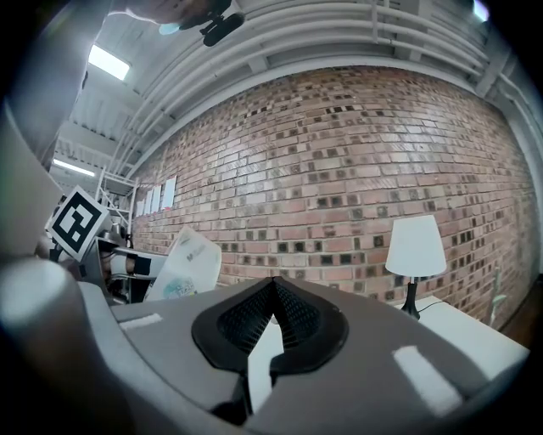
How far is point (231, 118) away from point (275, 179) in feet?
2.356

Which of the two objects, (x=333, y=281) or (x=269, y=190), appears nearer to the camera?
(x=333, y=281)

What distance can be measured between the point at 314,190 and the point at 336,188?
9.6cm

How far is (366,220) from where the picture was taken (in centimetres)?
45.1

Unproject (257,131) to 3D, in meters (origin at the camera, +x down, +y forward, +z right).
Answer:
(-0.527, 0.719, -0.101)

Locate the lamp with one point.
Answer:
[415, 247]

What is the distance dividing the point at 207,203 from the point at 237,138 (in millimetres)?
478

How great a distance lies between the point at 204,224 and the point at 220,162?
0.416 m

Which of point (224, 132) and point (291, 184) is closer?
point (291, 184)

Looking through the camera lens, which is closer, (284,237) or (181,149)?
(284,237)

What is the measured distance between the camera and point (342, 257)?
462 millimetres

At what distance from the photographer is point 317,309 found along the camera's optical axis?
2.29 inches

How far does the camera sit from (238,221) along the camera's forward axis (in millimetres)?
649

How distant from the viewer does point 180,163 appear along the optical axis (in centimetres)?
98.8

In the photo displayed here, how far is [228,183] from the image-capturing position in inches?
28.25

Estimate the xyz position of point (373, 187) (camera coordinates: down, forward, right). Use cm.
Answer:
(-11.7, 45.5, 42.4)

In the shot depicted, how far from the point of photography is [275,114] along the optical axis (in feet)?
2.292

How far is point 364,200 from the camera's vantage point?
46.3cm
